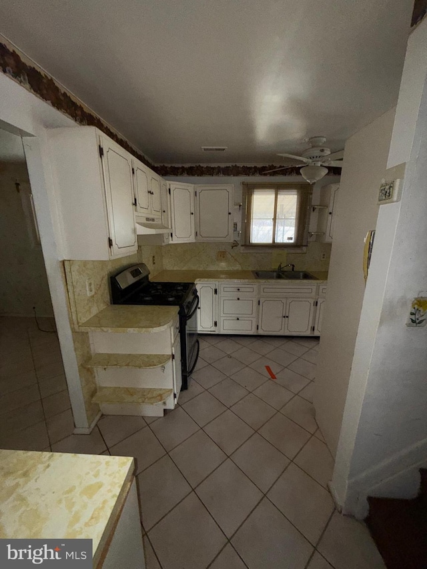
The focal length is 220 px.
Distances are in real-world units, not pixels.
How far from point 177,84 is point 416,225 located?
4.95 ft

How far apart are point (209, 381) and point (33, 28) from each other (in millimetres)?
2626

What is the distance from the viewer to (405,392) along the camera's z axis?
3.43 ft

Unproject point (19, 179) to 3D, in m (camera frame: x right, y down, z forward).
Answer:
(-2.83, -1.53, 3.23)

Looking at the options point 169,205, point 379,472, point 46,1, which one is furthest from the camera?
point 169,205

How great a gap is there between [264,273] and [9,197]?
3.97m

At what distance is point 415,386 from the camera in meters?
1.04

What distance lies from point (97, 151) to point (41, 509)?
155cm

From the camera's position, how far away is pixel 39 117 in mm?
1241

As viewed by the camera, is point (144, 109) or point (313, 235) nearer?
point (144, 109)

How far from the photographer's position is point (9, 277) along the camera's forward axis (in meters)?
3.63

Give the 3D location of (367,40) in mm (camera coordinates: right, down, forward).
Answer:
(716, -1137, 1031)

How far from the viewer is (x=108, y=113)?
5.62 feet

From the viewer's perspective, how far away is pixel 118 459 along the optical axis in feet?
2.12

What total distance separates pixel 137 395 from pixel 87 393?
14.4 inches

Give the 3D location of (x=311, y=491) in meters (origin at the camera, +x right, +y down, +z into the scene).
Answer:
(0.60, 1.26, 1.34)

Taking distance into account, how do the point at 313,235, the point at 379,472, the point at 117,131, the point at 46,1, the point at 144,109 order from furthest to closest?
1. the point at 313,235
2. the point at 117,131
3. the point at 144,109
4. the point at 379,472
5. the point at 46,1

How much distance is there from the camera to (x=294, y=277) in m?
3.36

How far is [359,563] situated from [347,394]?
0.76 meters

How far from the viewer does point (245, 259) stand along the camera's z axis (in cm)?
342

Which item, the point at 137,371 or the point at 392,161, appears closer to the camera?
the point at 392,161

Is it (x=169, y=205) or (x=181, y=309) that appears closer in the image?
(x=181, y=309)

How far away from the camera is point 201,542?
112cm
